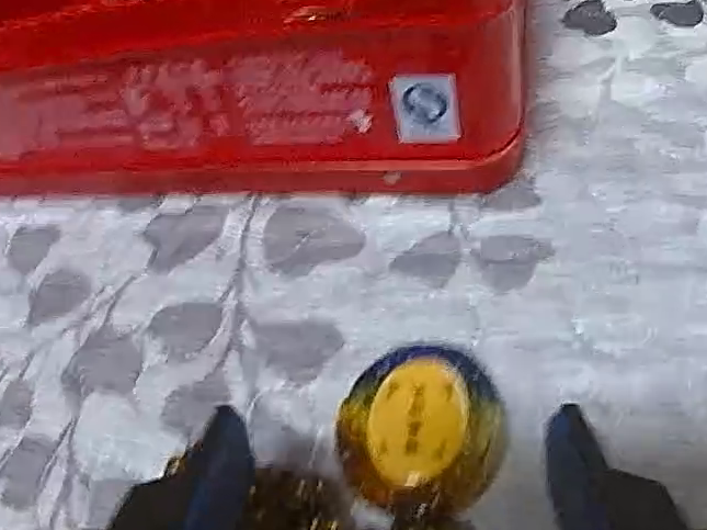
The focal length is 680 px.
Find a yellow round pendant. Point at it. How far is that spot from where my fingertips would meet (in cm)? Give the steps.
Where the fingertips would meet: at (405, 443), depth ≈ 12.9 cm
Yellow round pendant: at (423, 421), depth ≈ 12.8 cm
Forward = object depth - fingertip depth = 12.8 - 12.9 = -0.1 cm
Right of the fingertips ≈ 0.4 cm
Down from the fingertips ≈ -0.5 cm
Total distance = √(forward² + right² + down²) = √((-0.1)² + 0.4² + (-0.5)²) = 0.6 cm
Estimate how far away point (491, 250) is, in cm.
16.8
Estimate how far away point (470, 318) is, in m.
0.156
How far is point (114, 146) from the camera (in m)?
0.186
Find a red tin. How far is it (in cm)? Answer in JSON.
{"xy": [343, 45], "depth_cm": 15.0}
